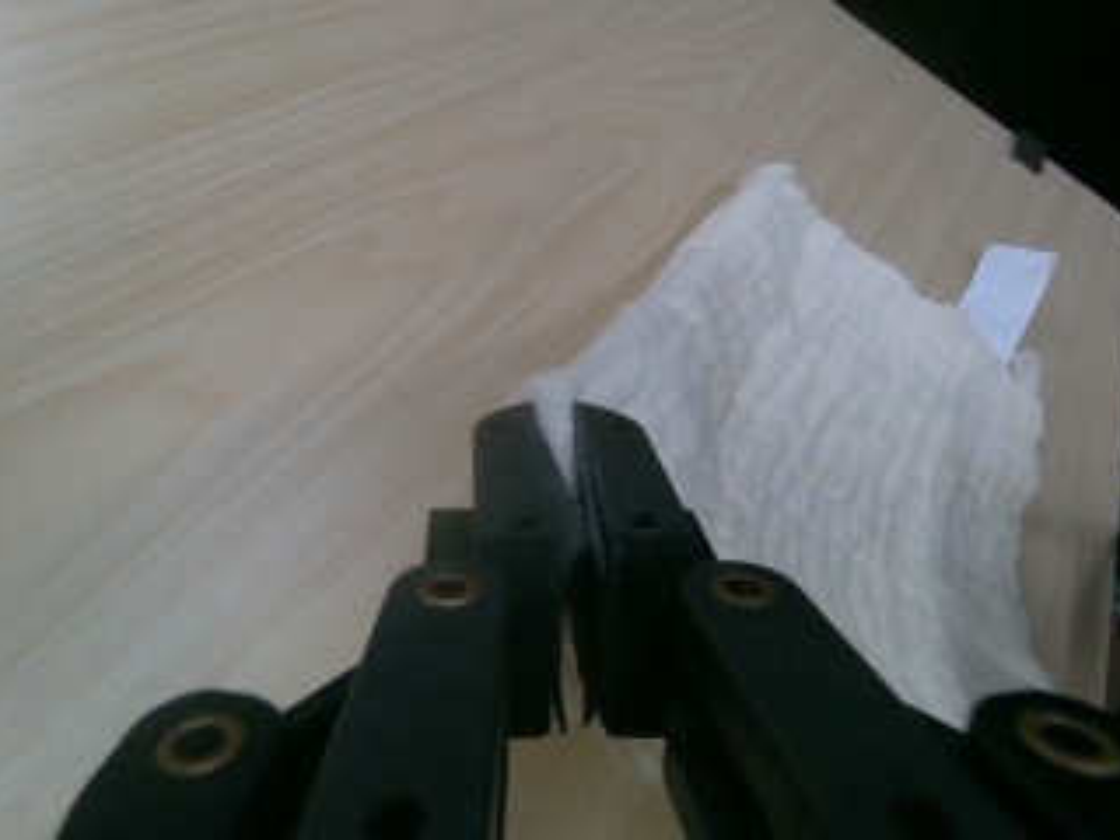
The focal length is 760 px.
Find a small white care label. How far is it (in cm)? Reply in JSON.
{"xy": [1013, 271], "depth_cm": 36.4}
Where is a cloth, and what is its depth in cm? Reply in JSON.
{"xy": [831, 411], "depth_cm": 24.8}
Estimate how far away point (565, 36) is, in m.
0.341
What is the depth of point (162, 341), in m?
0.184
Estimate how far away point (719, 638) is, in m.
0.063
